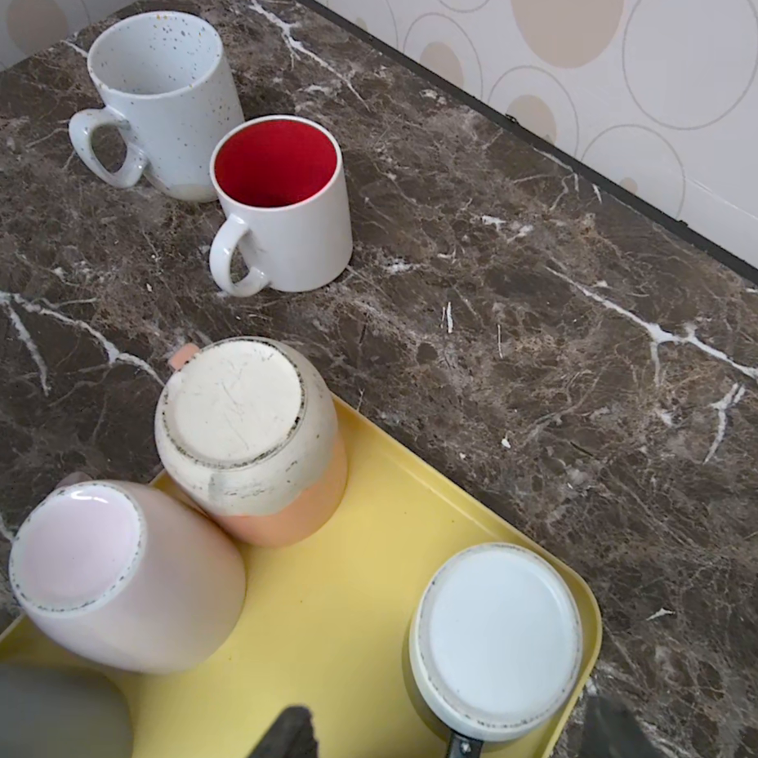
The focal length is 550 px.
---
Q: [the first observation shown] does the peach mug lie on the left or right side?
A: left
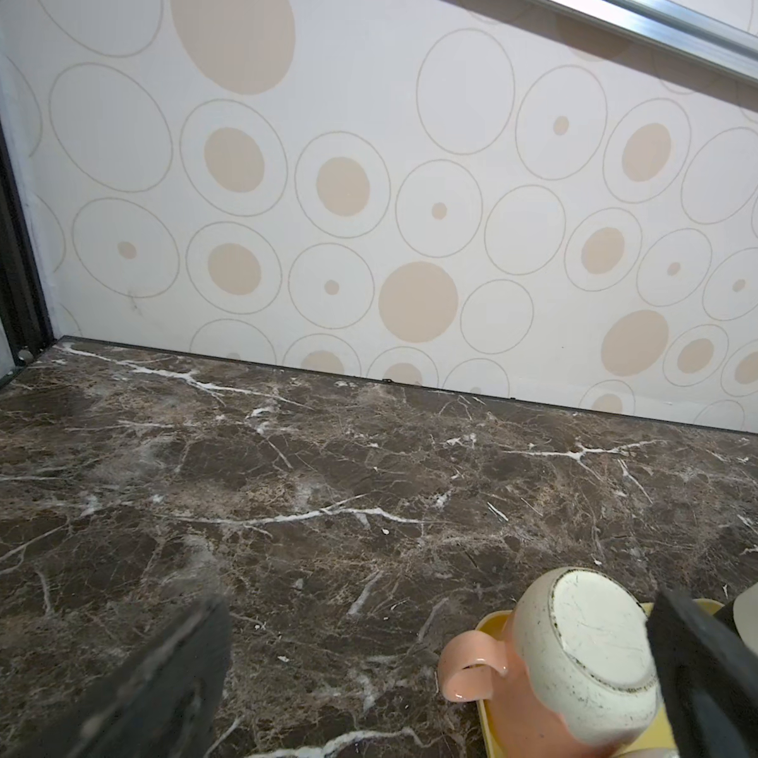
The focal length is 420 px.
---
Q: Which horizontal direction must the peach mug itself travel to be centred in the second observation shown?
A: left
